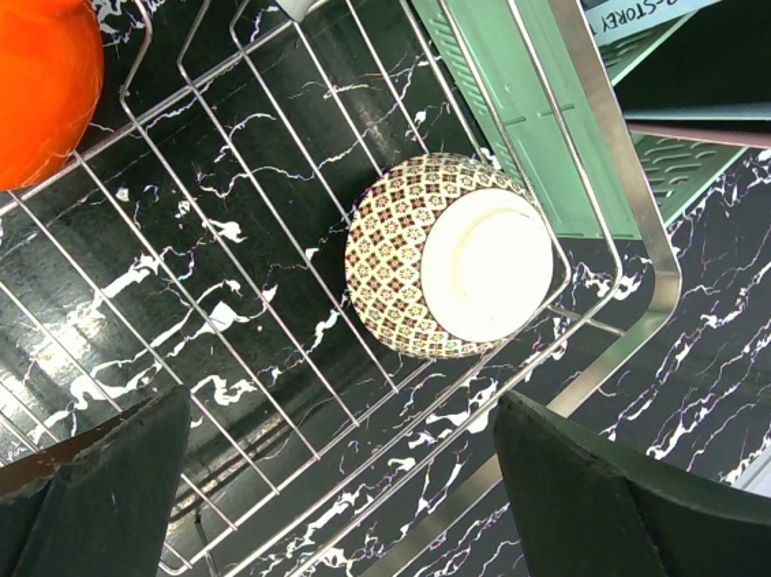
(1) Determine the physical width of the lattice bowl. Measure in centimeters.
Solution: Somewhere near 10.1 cm.
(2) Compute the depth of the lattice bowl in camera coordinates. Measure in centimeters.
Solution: About 24.2 cm from the camera.
